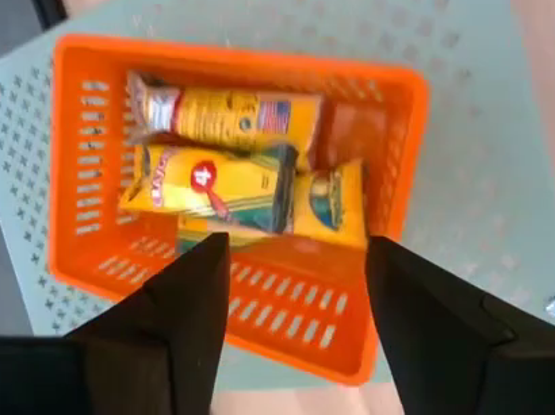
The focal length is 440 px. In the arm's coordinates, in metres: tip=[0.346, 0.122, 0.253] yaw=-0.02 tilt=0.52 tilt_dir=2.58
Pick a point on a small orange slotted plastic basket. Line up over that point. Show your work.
Small orange slotted plastic basket: pixel (129, 243)
Spot straight below the gripper: (364, 206)
Offset right in the picture ≈ -0.123 m
Offset up in the picture ≈ -0.027 m
Picture right, in the arm's axes = (cos(yaw), sin(yaw)) = (cos(-0.02), sin(-0.02)) = (1.000, -0.020)
Picture up, in the arm's axes = (-sin(yaw), cos(yaw)) = (0.020, 1.000)
Move = offset right × picture right + offset up × picture up = -0.123 × (1.000, -0.020) + (-0.027) × (0.020, 1.000) = (-0.124, -0.025) m
Target = tip + move = (0.346, 0.122) + (-0.124, -0.025) = (0.222, 0.097) m
Length of the move = √((-0.124)² + (-0.025)²) = 0.126 m
Lined up before the move (within 0.02 m)? 0.126 ≥ 0.02, so no
